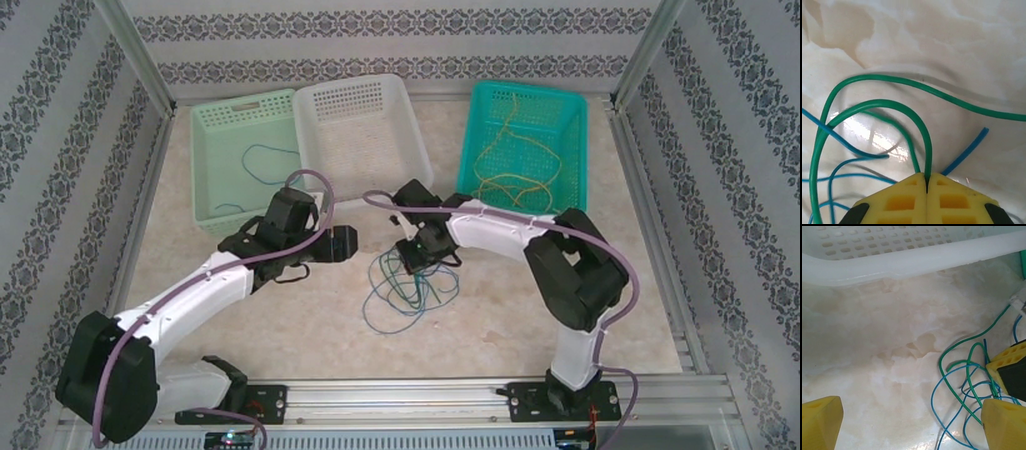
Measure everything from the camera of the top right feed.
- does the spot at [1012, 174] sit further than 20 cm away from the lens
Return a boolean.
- false
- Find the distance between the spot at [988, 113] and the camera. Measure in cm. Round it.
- ~9 cm
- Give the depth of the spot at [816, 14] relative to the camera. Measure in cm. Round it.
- ~10 cm
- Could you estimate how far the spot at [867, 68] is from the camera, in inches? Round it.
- ~4 in
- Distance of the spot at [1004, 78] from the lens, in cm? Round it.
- ~8 cm
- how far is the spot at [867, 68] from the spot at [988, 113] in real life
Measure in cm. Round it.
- ~7 cm
